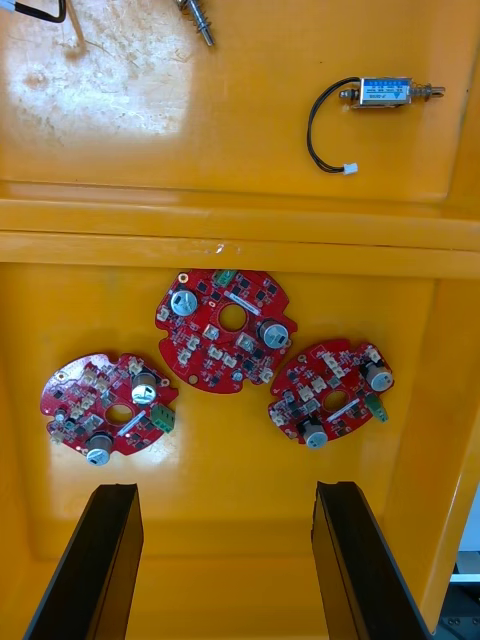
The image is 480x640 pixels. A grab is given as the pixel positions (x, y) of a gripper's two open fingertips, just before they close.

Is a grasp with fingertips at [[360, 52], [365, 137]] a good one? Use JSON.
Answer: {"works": true}

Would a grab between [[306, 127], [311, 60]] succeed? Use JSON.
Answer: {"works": false, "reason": "misses"}

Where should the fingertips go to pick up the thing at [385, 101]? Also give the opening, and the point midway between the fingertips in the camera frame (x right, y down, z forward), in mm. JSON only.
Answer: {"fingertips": [[368, 128], [375, 61]], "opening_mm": 35, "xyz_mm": [83, -126, 229]}

